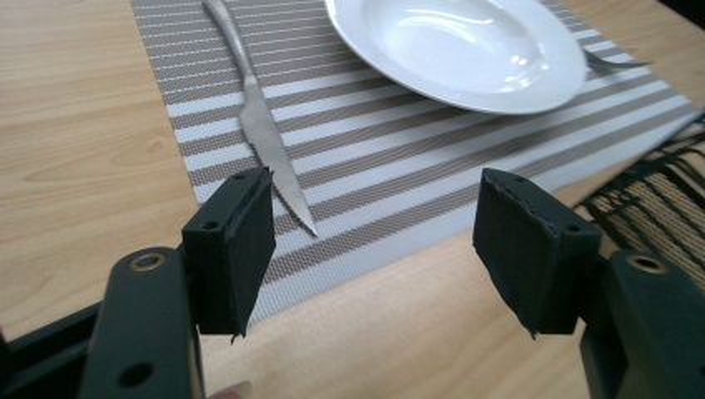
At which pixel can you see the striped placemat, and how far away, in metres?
(399, 185), 0.226 metres

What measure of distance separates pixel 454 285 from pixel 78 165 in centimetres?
21.5

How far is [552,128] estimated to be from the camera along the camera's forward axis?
28.5 cm

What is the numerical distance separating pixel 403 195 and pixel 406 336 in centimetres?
8.4

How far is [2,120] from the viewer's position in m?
0.203

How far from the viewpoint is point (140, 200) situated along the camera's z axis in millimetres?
190

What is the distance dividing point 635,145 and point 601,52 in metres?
0.136

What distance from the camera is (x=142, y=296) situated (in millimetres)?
63

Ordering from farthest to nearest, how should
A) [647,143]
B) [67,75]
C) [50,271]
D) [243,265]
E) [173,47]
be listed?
[647,143] > [173,47] > [67,75] > [50,271] > [243,265]

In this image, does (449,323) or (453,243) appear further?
(453,243)

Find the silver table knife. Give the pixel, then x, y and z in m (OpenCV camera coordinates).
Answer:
(258, 125), at (-0.060, -0.048, 0.231)

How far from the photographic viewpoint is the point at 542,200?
8.8 centimetres

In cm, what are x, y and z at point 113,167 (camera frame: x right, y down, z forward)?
(-13.2, -1.8, 19.9)

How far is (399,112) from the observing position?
26.5 cm

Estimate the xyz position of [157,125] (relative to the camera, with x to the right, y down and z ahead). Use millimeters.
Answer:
(-120, -46, 220)

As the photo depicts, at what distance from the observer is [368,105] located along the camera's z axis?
26.2cm

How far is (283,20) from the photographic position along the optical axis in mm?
305

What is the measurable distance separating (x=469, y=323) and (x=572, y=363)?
0.182ft

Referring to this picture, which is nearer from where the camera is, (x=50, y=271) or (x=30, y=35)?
(x=50, y=271)
